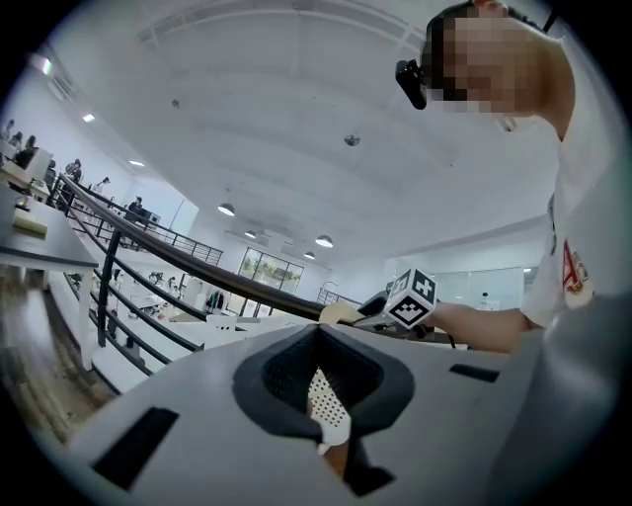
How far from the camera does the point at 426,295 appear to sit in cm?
21.3

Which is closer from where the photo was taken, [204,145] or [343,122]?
[343,122]

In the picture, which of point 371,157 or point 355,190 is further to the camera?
point 355,190

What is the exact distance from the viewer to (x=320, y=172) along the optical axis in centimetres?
343.1

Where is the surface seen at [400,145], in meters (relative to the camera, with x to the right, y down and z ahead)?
(1.447, -1.856, 2.070)

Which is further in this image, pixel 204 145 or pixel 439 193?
pixel 204 145

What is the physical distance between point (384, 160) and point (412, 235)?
1.553 meters

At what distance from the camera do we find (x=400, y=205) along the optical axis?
125.18 inches

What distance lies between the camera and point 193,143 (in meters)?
2.843

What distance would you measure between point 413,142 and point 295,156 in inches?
97.23

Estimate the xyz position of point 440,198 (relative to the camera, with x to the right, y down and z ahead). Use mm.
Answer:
(2059, -910, 1988)

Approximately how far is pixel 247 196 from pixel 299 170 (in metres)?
2.735

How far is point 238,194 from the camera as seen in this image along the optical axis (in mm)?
5093

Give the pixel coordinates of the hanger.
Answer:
(340, 312)

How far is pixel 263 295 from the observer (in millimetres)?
592

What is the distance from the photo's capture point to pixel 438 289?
11.041ft

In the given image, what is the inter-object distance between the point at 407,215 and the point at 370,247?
1.451m

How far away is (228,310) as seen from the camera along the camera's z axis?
7018 millimetres
